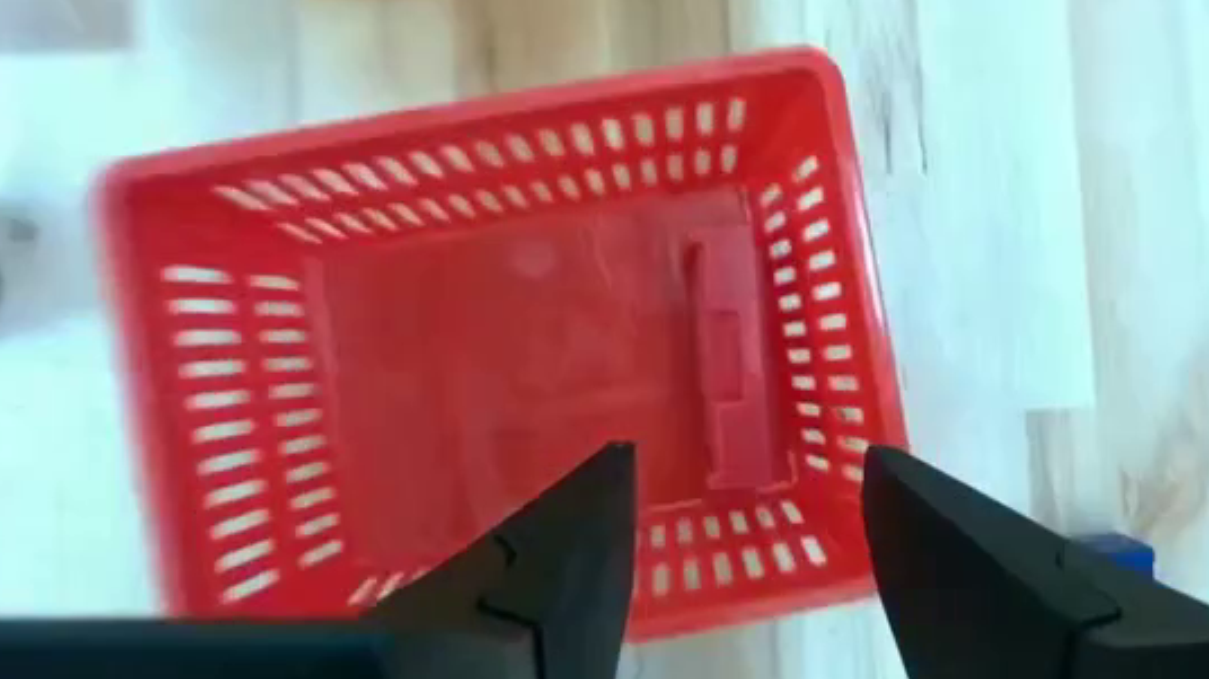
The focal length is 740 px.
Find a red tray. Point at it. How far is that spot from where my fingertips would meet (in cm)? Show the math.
Where the fingertips would meet: at (754, 476), depth ≈ 10.9 cm
Red tray: at (235, 323), depth ≈ 17.3 cm
Ahead = object depth - fingertip depth = 17.3 - 10.9 = 6.4 cm
Right of the fingertips ≈ -11.7 cm
Down from the fingertips ≈ -2.5 cm
Straight-line distance = √(ahead² + right² + down²) = √(6.4² + (-11.7)² + (-2.5)²) = 13.6 cm
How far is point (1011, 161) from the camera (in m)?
0.209
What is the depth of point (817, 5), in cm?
20.8
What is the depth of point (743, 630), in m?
0.205
